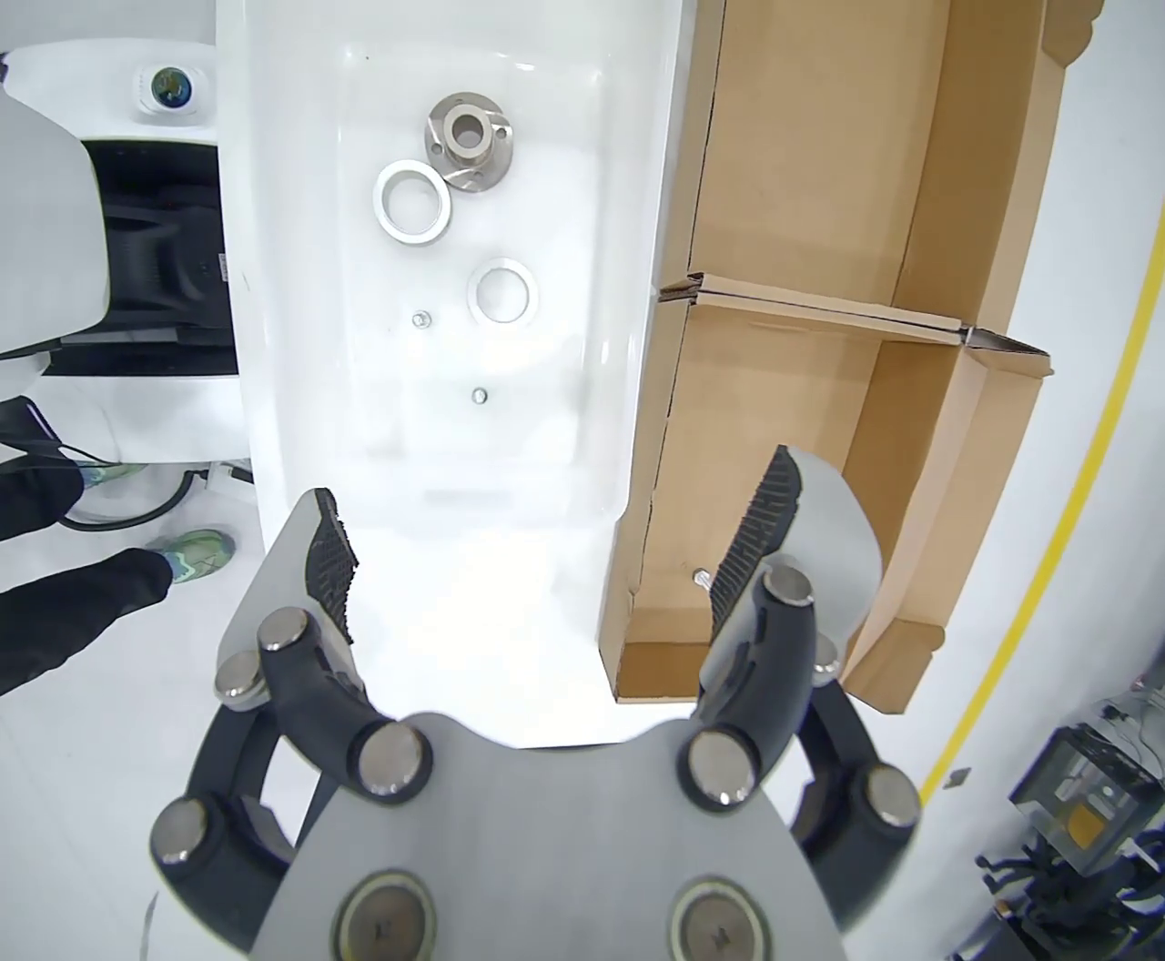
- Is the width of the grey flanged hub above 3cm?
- Yes.
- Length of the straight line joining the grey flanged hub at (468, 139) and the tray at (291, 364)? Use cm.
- 19.0cm.
